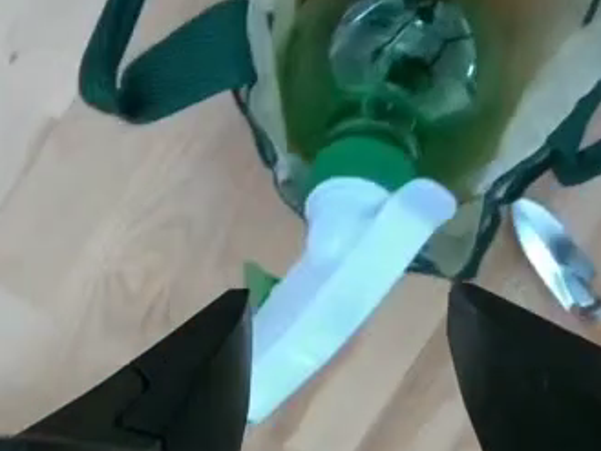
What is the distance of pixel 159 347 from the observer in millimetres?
80

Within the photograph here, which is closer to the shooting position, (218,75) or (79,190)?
(218,75)

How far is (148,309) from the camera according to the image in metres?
0.317

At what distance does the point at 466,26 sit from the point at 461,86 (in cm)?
2.1

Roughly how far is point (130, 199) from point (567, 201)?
243mm

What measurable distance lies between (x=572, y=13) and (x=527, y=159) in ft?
0.160

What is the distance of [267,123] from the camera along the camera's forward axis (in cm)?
17.8

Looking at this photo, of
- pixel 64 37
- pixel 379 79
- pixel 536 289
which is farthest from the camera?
pixel 536 289

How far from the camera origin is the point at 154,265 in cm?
31.6

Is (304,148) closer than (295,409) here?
Yes

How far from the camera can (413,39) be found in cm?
19.0

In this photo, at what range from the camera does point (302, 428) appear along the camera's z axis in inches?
12.99

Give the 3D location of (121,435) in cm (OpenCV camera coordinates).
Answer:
(-1.8, 2.1, 5.8)

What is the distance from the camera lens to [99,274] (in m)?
0.313

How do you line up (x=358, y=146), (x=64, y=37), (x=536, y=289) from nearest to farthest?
(x=358, y=146), (x=64, y=37), (x=536, y=289)

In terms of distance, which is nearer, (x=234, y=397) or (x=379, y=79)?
(x=234, y=397)

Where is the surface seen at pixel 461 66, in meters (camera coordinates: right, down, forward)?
(0.052, -0.052, 0.190)

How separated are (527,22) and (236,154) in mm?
168

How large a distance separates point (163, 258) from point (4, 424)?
12.2cm

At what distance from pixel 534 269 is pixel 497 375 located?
0.878ft

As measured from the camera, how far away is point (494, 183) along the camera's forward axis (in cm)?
17.8

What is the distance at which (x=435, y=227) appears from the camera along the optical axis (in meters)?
0.134

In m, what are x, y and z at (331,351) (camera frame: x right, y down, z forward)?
(0.007, 0.030, 0.143)
